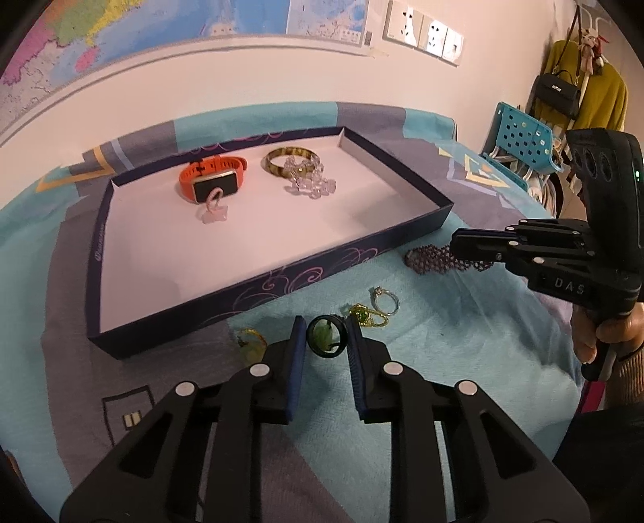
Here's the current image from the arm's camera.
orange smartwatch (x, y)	column 211, row 177
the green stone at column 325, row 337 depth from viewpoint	123 mm.
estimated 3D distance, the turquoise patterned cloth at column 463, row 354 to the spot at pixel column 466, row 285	65 mm.
